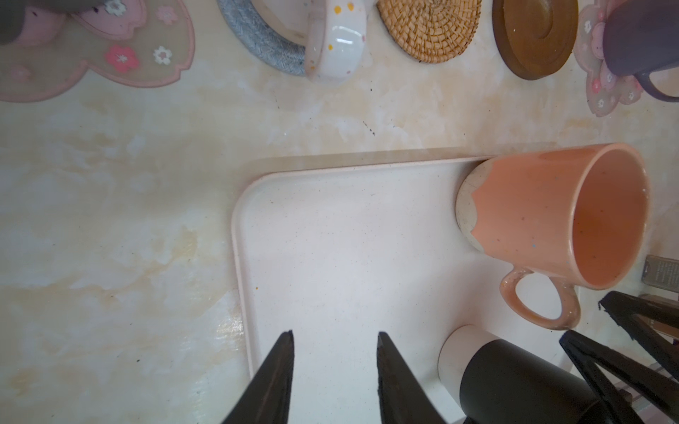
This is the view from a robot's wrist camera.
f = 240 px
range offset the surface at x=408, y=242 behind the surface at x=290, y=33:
5 cm
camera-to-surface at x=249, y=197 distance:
17 cm
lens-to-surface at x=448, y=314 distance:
24 cm
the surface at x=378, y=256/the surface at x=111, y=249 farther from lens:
The surface at x=378, y=256
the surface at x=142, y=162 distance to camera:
15 cm
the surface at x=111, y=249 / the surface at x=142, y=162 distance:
5 cm
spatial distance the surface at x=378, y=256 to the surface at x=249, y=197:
12 cm
